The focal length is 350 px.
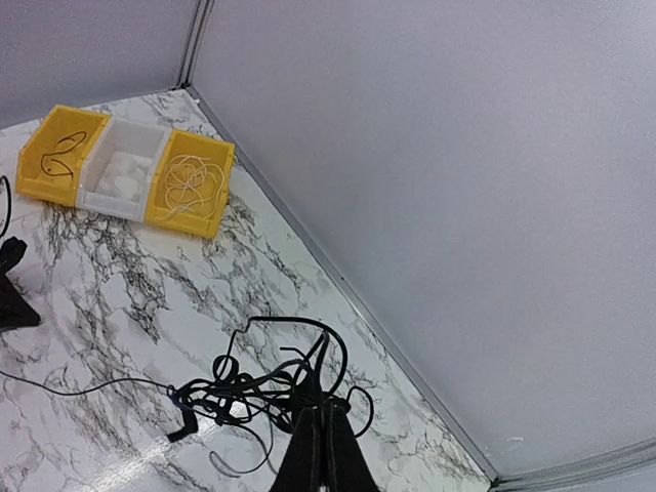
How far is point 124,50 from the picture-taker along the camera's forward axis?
638 millimetres

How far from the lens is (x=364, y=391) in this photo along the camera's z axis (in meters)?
0.533

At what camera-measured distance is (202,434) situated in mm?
397

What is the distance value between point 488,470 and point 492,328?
1.049 ft

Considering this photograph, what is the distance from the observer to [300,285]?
60.4cm

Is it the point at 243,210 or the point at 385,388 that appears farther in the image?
the point at 243,210

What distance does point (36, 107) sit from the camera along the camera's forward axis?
1.862 ft

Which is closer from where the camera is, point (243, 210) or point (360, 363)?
point (360, 363)

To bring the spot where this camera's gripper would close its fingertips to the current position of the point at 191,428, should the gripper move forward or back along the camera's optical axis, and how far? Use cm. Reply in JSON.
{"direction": "forward", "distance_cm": 30.2}

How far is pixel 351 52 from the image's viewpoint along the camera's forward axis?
0.476 meters

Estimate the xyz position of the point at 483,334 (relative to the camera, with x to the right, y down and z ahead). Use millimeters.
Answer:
(247, 138, 484)

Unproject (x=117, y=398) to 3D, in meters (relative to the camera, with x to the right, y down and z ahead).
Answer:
(-0.260, 0.199, 0.374)

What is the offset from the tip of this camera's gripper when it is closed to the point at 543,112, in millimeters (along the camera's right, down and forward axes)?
(254, -201, 234)

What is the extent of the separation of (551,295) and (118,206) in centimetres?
63.7

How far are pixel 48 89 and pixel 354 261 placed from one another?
0.752 meters

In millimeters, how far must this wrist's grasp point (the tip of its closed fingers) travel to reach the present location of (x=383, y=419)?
492

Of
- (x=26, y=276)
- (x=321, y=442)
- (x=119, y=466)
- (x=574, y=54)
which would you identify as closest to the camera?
(x=321, y=442)

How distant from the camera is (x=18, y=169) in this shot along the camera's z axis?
1.364ft

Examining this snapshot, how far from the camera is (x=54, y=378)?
13.61 inches

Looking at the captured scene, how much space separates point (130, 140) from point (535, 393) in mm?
815

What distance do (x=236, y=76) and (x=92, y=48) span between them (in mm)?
338

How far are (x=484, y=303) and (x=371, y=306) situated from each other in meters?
0.219

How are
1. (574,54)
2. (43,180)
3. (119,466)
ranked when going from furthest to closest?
(43,180) > (119,466) > (574,54)

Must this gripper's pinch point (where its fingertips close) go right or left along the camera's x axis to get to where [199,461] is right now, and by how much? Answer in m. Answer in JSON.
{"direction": "left", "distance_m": 0.154}

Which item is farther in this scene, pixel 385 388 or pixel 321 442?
pixel 385 388

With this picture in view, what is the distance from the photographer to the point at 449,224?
470 mm

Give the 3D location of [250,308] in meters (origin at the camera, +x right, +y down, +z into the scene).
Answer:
(-0.107, 0.100, 0.539)
